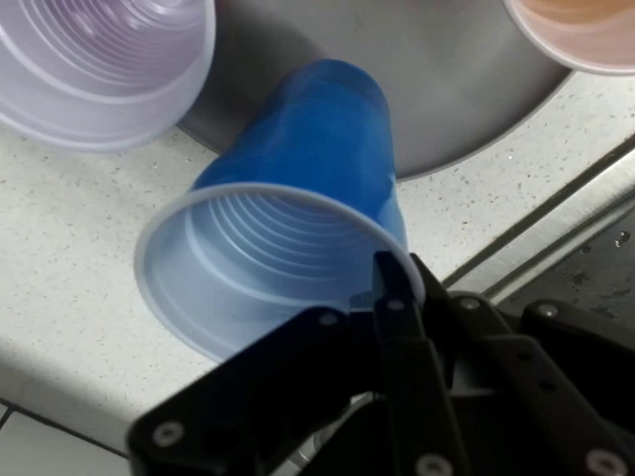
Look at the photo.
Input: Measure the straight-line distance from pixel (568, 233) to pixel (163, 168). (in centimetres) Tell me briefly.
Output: About 26.5 cm.
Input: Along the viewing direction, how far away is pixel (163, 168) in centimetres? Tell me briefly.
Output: I'd say 30.5 cm.
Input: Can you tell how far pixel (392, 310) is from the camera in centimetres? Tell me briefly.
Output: It's roughly 12.0 cm from the lens.
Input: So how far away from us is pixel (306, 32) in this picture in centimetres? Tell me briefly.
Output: 25.1 cm or so.
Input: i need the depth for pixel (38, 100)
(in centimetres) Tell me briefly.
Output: The camera is 17.0 cm from pixel (38, 100).
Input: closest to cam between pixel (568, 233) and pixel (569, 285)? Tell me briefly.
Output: Looks like pixel (568, 233).
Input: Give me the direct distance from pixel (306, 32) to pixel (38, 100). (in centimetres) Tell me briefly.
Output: They're about 13.7 cm apart.
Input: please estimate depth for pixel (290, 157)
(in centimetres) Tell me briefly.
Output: It's 14.3 cm away.
